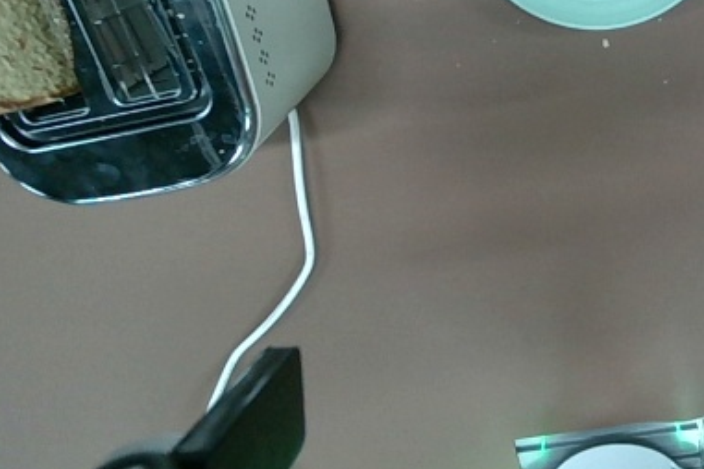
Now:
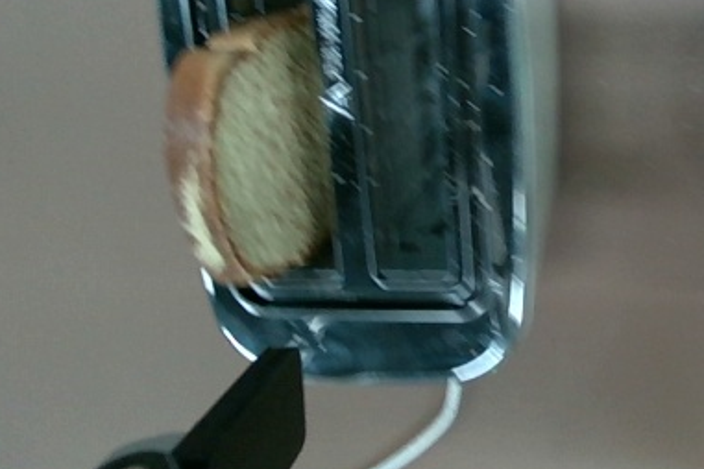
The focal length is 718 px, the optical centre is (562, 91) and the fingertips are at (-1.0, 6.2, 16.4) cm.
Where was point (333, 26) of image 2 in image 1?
out of view
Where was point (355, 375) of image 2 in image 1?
[132, 191]
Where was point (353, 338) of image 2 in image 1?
[118, 158]
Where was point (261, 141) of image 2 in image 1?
out of view
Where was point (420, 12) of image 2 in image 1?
out of view
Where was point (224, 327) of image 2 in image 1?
[7, 170]
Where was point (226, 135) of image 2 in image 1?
out of view
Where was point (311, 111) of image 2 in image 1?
out of view
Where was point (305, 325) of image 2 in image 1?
[72, 153]
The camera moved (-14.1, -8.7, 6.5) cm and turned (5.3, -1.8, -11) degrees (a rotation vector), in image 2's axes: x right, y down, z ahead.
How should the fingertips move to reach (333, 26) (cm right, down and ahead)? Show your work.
In image 1: out of view, so can't triangulate
Estimated depth ≈ 29.1 cm
Right of the camera = (x - centre x) * depth / focal length = (333 - 562) * 29.1 / 718 = -9.3 cm
Down from the camera = (y - centre y) * depth / focal length = (26 - 91) * 29.1 / 718 = -2.6 cm
From the fingertips = (right, down, depth) - fingertips = (-9.3, -2.6, 29.1) - (-1.0, 6.2, 16.4) = (-8.3, -8.8, 12.7) cm
Between the fingers? no
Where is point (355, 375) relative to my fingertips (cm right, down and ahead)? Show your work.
In image 1: (132, 191)
Lens distortion: small
With the camera's turn undone = (132, 191) rotated by (-5.3, 1.8, 11) degrees = (140, 175)
Parallax in x = 140 - 355 = -215 px
Pixels from centre = 140 - 562 = -422 px
Depth = (focal length * move right - pixels from centre * move ahead) / parallax = (718 * (-14.1) - (-422) * 6.5) / (-215) = (-10123.8 - (-2743)) / (-215) = -7380.8 / (-215) = 34.3 cm
Right of the camera ≈ -9.9 cm
Down from the camera ≈ 13.7 cm
From the fingertips = (right, down, depth) - fingertips = (-9.9, 13.7, 34.3) - (-1.0, 6.2, 16.4) = (-8.9, 7.5, 17.9) cm
Between the fingers? no
